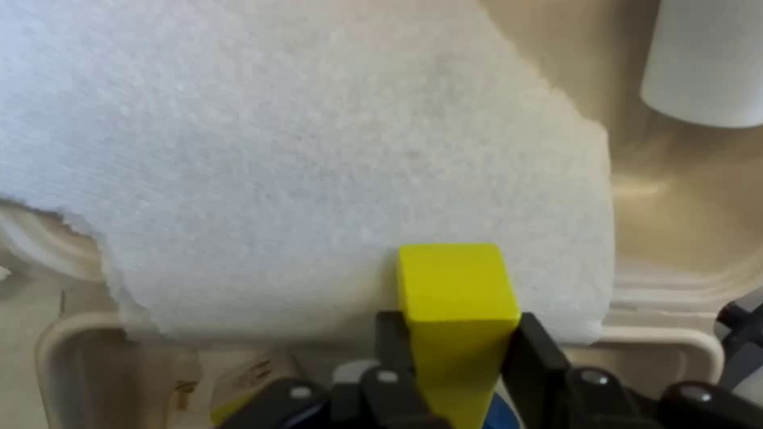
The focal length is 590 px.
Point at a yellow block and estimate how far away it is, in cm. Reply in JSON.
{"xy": [458, 303], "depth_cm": 15.7}
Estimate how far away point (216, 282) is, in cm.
17.1
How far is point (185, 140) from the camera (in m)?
0.161
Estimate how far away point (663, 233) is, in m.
0.201
